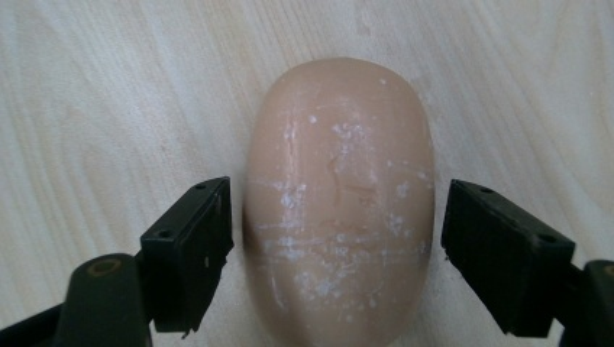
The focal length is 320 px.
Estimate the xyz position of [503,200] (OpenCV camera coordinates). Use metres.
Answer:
(0.048, 0.007, 0.077)

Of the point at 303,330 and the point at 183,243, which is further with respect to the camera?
the point at 303,330

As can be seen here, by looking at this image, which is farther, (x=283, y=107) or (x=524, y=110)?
(x=524, y=110)

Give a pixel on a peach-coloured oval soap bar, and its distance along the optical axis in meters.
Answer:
(341, 210), 0.087 meters

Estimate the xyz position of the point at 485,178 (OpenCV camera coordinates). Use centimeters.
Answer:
(6.6, 0.2, 11.6)

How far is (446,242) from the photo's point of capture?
0.092 meters

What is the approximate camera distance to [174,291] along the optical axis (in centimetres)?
6.4

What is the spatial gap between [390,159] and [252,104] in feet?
0.173

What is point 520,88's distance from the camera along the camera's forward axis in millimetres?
116

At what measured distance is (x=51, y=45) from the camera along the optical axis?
0.108 metres

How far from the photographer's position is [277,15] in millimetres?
112

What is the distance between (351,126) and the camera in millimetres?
88

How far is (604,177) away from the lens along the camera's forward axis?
0.117m

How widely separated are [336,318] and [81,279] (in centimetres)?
6.2

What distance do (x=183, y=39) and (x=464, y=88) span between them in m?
0.103

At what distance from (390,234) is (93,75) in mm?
113

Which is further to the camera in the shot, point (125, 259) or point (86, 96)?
point (86, 96)

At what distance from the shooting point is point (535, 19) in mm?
115
